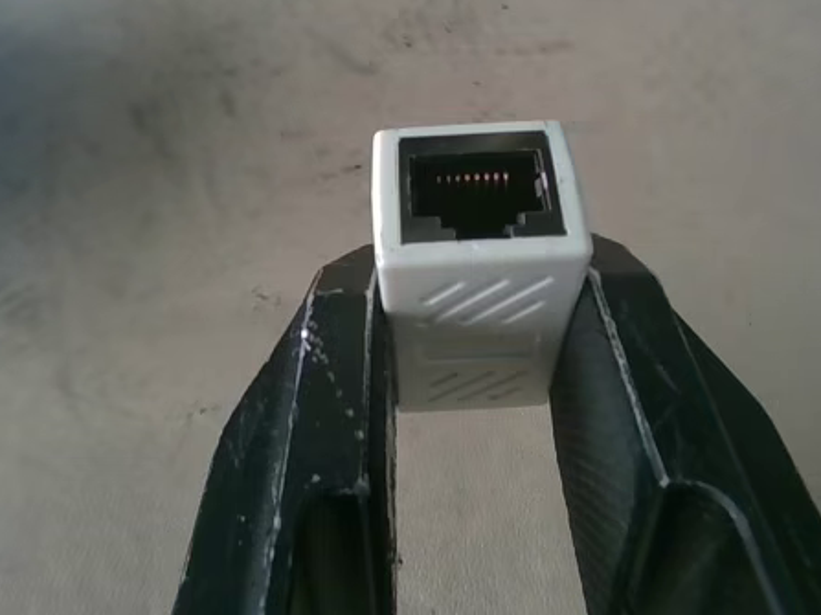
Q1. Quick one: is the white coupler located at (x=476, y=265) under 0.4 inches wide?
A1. Nope

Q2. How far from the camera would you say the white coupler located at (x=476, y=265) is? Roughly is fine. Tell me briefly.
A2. It's about 3 inches away.

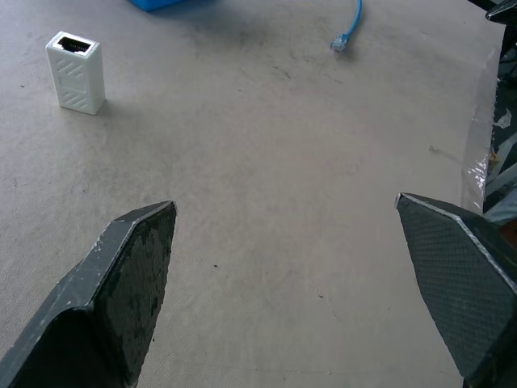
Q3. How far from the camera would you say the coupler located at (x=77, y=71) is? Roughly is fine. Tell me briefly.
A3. It's about 7 inches away.

